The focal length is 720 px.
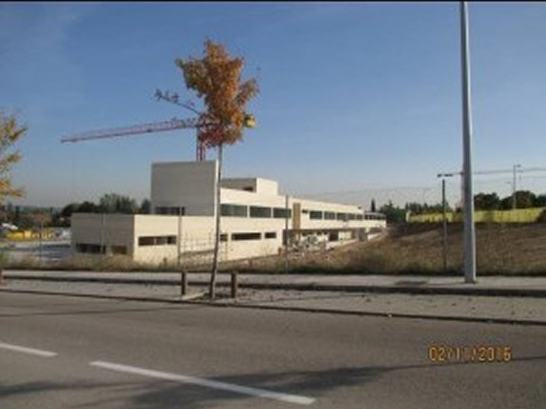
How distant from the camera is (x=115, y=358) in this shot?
978 cm

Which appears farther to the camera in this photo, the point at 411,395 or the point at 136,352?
the point at 136,352

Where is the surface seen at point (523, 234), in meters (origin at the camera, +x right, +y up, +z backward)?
(11.22, -1.33, -32.22)

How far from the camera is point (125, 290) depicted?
20156mm

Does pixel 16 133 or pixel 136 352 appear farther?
pixel 16 133

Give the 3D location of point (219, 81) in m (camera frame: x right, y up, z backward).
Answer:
(-1.25, 2.88, -16.78)

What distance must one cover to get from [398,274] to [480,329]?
27.7 feet

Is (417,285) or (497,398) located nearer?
(497,398)

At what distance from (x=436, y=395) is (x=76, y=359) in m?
4.96

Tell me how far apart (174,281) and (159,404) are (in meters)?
14.5

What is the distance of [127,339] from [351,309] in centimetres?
455

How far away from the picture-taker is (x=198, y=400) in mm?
7461

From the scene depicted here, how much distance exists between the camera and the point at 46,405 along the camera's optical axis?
7.38 m

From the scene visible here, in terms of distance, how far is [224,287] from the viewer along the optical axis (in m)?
19.5

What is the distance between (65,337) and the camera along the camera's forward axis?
11.7 meters

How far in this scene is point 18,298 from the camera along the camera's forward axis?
1920 cm

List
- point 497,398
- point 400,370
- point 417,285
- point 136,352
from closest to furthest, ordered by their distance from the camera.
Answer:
point 497,398
point 400,370
point 136,352
point 417,285

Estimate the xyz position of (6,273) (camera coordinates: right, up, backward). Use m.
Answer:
(-10.73, -2.76, -28.91)

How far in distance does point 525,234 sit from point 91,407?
93.2ft

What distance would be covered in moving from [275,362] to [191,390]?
1.63 m

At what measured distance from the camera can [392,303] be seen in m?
14.8

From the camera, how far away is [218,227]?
55.8 feet

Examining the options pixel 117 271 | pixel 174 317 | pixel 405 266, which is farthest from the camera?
pixel 117 271
